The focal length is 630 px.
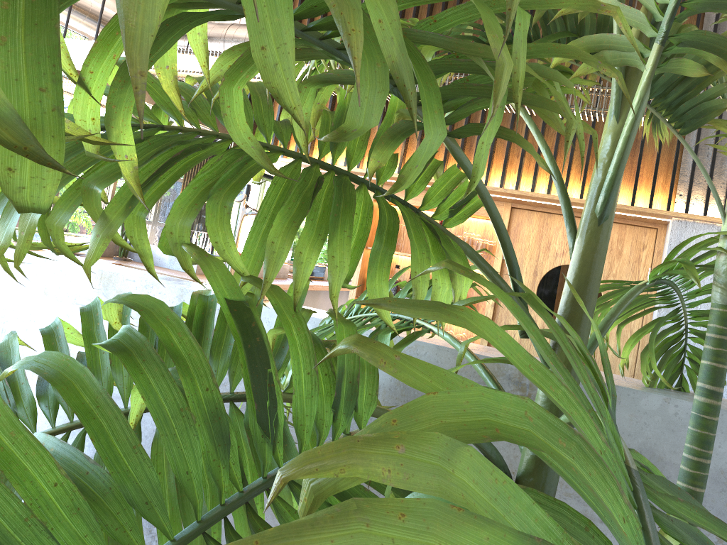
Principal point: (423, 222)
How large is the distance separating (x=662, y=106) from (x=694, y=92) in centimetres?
8

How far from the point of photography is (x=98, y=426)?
0.70 meters

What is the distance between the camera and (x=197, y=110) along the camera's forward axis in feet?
3.78

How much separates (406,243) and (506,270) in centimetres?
83

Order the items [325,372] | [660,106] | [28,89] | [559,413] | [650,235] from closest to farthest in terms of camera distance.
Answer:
[28,89]
[325,372]
[559,413]
[660,106]
[650,235]

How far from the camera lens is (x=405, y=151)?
4.26 meters

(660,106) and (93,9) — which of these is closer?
(660,106)

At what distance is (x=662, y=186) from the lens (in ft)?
12.4

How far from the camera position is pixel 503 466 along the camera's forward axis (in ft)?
4.23

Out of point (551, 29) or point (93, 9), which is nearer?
point (551, 29)

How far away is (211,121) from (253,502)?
66 cm

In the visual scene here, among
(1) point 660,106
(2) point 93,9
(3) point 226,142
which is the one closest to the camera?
(3) point 226,142

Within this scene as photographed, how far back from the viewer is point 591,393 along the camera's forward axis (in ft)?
2.11

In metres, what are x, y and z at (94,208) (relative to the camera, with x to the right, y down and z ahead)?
(-0.49, -0.02, 0.93)

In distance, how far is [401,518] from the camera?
0.88 ft

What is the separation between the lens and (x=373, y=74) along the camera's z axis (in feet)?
1.66

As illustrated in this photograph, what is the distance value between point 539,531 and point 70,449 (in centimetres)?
59

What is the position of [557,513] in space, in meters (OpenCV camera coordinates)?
(0.10, 0.21, 0.46)

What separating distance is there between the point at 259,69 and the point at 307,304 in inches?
281

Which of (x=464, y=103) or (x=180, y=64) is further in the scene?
(x=180, y=64)

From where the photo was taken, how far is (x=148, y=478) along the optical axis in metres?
0.69

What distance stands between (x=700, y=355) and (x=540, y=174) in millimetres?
1866

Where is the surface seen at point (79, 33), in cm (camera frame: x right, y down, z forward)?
(-471, -258, 863)
